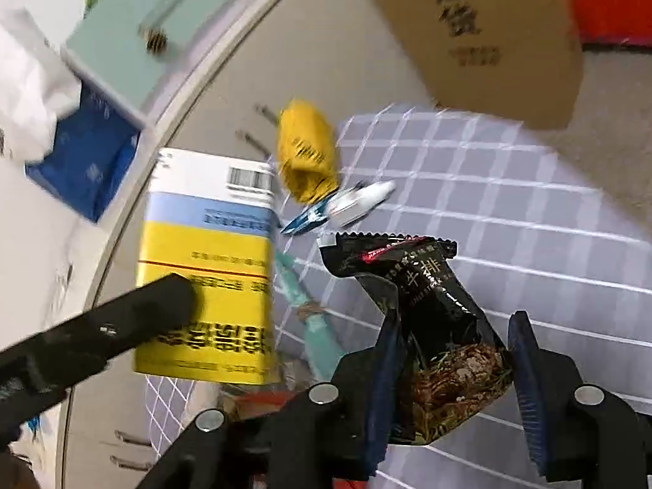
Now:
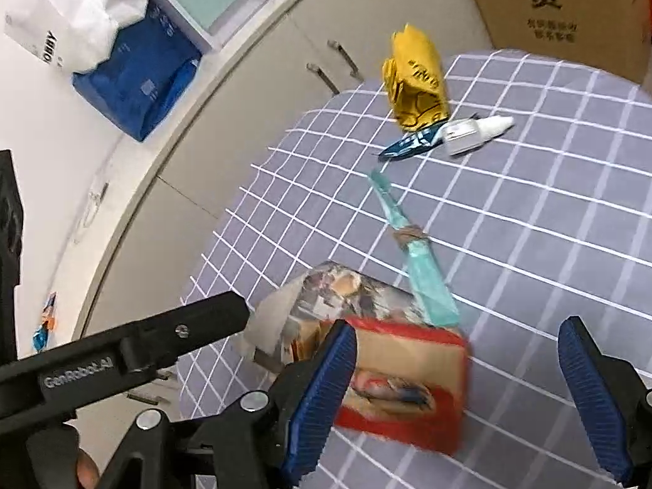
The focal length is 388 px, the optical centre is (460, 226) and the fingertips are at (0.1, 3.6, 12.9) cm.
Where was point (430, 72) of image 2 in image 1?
[314, 147]
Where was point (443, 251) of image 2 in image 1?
[338, 323]
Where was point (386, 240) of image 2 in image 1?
[293, 315]
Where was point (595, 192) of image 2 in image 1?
[472, 249]
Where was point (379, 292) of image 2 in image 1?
[288, 365]
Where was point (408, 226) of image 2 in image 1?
[307, 302]
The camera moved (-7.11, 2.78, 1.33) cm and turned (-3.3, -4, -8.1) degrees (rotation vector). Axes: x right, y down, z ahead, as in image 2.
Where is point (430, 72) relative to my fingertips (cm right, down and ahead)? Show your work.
In image 1: (314, 147)
Lens distortion: too large to triangulate
Estimated depth: about 33.0 cm
Right of the camera: about -2.7 cm
Down from the camera: about -13.9 cm
From the fingertips = (right, down, depth) - fingertips = (-2.7, -13.9, 33.0) - (0.1, 3.6, 12.9) = (-2.8, -17.5, 20.1) cm
Would closing now pinch that exact spot? no
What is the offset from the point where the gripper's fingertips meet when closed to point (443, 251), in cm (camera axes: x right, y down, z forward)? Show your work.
In image 1: (338, 323)
Lens distortion: too large to triangulate
Estimated depth: about 28.9 cm
Right of the camera = (x - centre x) * depth / focal length = (443 - 460) * 28.9 / 388 = -1.3 cm
Down from the camera = (y - centre y) * depth / focal length = (251 - 226) * 28.9 / 388 = 1.9 cm
From the fingertips = (right, down, depth) - fingertips = (-1.3, 1.9, 28.9) - (0.1, 3.6, 12.9) = (-1.4, -1.7, 16.0) cm
Would closing now pinch that exact spot? no
